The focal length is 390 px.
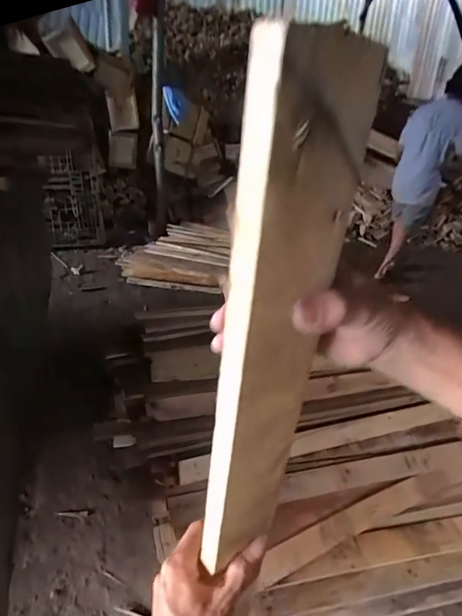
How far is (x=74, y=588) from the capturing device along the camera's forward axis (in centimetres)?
113.2

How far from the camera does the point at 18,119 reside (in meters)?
1.503

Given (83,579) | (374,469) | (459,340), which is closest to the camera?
(459,340)

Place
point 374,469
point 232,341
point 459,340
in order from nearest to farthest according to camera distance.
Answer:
point 232,341 → point 459,340 → point 374,469

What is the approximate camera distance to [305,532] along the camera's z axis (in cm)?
116.2

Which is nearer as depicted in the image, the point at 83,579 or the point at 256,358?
the point at 256,358

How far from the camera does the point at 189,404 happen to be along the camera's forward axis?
4.221 feet

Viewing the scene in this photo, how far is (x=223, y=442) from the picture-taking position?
26.4 centimetres

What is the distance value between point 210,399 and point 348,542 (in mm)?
610

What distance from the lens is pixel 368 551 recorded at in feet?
3.957

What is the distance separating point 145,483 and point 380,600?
31.17 inches

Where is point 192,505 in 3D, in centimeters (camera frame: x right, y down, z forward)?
(-11.2, 57.3, 112.5)

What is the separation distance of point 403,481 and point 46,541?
117.3 cm

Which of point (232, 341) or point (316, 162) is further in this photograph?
point (232, 341)

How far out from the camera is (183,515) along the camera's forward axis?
1103mm

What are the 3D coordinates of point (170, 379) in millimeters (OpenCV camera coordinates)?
(-194, 230, 1243)

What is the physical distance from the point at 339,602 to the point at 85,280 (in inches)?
93.02

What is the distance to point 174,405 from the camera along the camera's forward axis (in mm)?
1264

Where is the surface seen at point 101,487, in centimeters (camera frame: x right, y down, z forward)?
(-47.1, 65.0, 140.3)

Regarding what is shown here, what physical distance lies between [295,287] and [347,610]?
129.5cm

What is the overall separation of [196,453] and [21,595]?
0.699 m

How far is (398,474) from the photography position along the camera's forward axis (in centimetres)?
132.3

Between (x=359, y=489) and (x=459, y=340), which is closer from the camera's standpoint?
(x=459, y=340)
